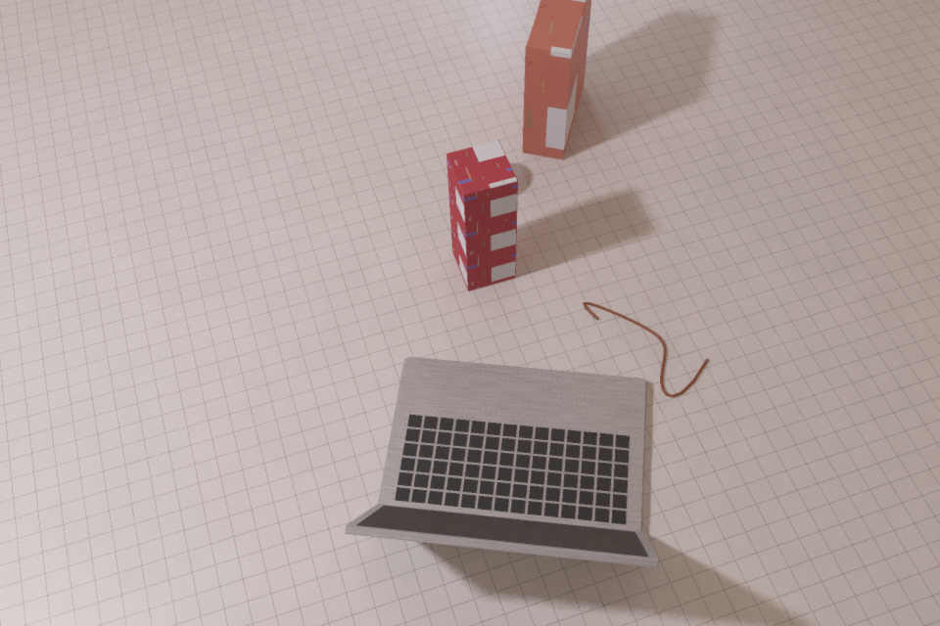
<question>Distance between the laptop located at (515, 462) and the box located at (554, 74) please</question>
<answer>51 centimetres</answer>
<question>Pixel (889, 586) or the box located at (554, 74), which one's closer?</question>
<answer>pixel (889, 586)</answer>
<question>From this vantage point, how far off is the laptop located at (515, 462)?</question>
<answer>121 centimetres</answer>
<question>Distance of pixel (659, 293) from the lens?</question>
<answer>135 centimetres</answer>
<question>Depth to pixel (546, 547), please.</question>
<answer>99 centimetres</answer>
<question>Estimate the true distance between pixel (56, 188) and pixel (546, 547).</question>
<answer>91 centimetres</answer>
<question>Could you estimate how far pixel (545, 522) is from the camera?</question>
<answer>116 centimetres</answer>
